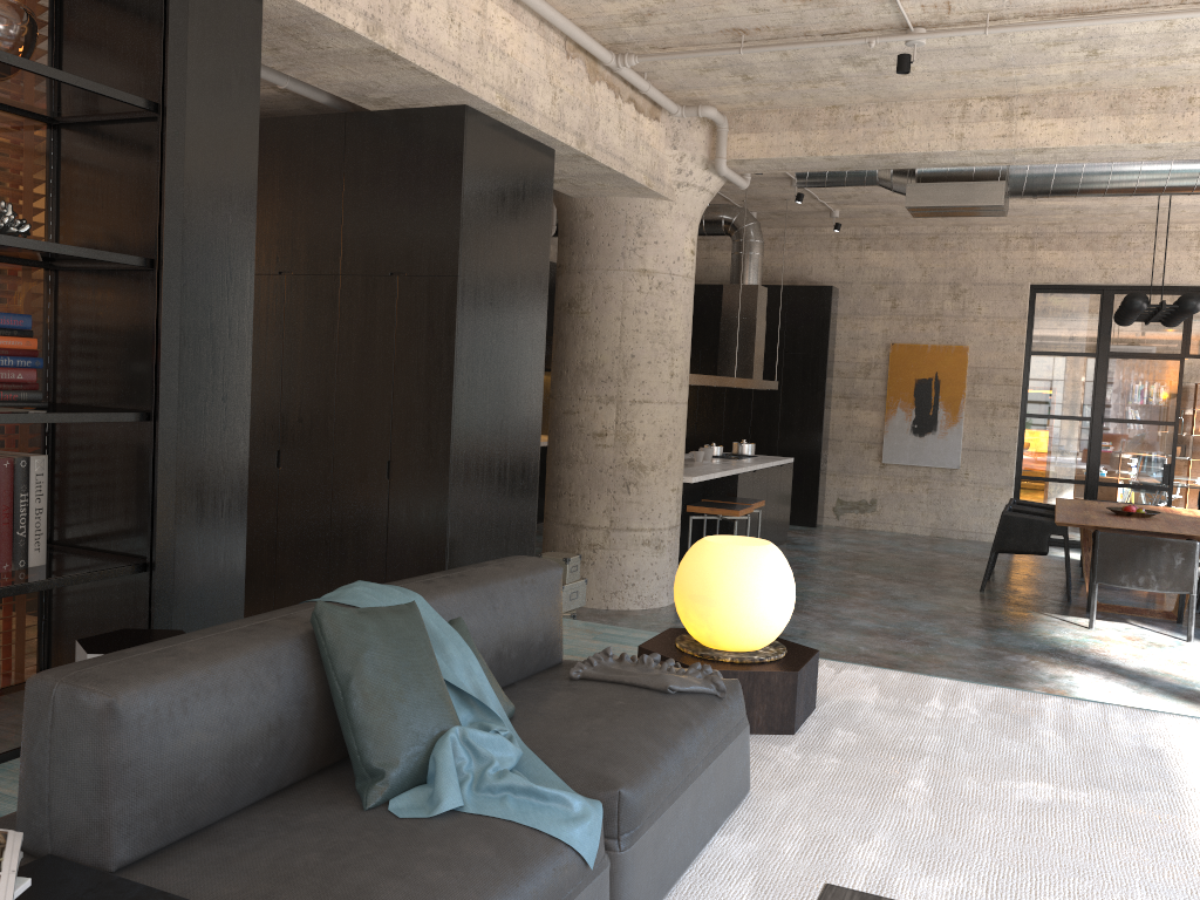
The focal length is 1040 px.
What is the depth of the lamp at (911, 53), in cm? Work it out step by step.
Endpoints: (921, 28), (900, 74)
Actual size ≈ 27.5 cm
Size in the image = √((921 - 900)² + (74 - 28)²) = 51 px
Depth = focal length × actual size / size in the image = 1040 × 27.5 / 51 = 560.8 cm
